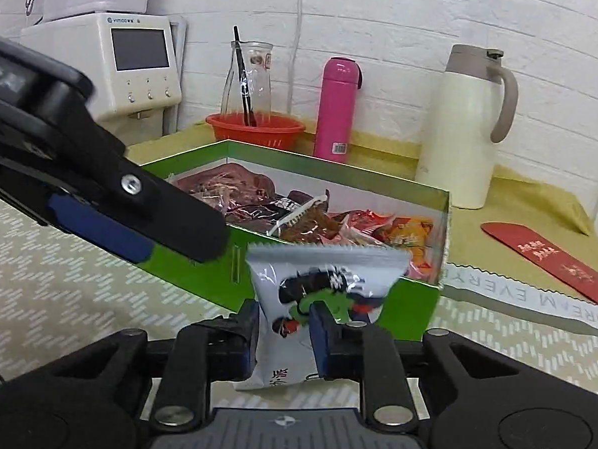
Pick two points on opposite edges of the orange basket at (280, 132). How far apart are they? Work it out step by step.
True size ≈ 16.6 cm
Edges: (206, 121), (298, 134)
Size in pixels = √((298 - 206)² + (134 - 121)²) = 93 px
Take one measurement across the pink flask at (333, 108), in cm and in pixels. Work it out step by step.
True size ≈ 6.2 cm
Edges: (319, 106), (353, 111)
Size in pixels = √((353 - 319)² + (111 - 106)²) = 34 px
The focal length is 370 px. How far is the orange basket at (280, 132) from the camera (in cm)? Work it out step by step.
Depth = focal length · true size / size in pixels = 370 · 16.6 / 93 = 66.0 cm
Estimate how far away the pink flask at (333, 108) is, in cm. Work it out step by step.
Depth = focal length · true size / size in pixels = 370 · 6.2 / 34 = 67.5 cm
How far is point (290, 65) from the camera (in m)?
0.742
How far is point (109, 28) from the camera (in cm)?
64.2
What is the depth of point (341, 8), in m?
0.657
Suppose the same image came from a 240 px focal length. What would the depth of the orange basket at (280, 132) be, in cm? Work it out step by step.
Depth = focal length · true size / size in pixels = 240 · 16.6 / 93 = 42.8 cm
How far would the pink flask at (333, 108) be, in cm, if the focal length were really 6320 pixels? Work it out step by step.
Depth = focal length · true size / size in pixels = 6320 · 6.2 / 34 = 1152.5 cm
